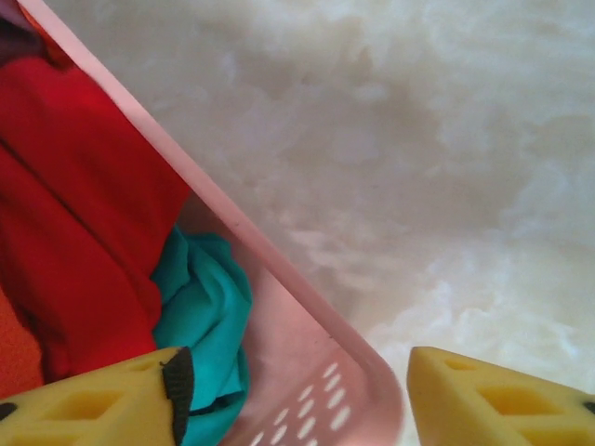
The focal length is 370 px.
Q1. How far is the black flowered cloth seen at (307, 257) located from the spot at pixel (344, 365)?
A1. There isn't a black flowered cloth in this view.

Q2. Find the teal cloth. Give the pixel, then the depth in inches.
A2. (201, 296), 6.3 inches

